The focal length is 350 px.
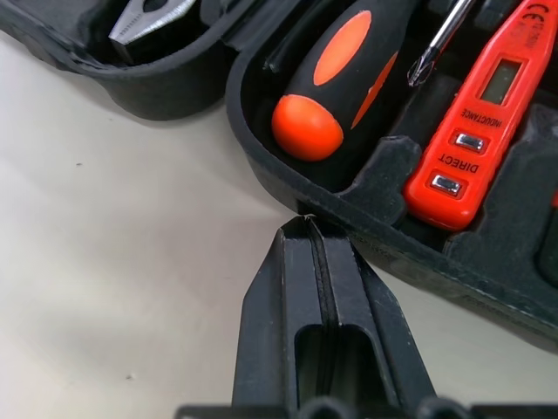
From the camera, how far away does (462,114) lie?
0.093 meters

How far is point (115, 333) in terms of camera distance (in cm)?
10.1

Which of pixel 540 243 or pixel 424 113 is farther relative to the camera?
pixel 424 113

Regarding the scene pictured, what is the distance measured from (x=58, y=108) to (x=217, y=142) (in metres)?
0.064

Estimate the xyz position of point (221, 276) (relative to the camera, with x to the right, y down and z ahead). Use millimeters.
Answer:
(-17, 19, 102)

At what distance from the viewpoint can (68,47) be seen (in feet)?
0.349

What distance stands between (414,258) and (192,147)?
3.16 inches

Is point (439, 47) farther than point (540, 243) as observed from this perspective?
Yes

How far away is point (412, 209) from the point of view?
0.086 metres

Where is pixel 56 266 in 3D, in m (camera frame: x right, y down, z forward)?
(-0.071, 0.018, 0.109)

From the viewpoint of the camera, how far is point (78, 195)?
11.6 cm

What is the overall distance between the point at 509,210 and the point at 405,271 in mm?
29

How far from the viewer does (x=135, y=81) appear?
0.095 metres

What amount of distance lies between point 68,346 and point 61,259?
0.027 meters

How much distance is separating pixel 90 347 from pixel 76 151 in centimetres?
6.7

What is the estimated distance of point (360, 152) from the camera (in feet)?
0.340

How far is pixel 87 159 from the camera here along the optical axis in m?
0.120

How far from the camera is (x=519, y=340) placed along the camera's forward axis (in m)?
0.090

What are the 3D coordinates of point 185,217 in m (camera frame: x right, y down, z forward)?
(-0.029, 0.002, 0.110)

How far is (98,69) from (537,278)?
0.124 metres
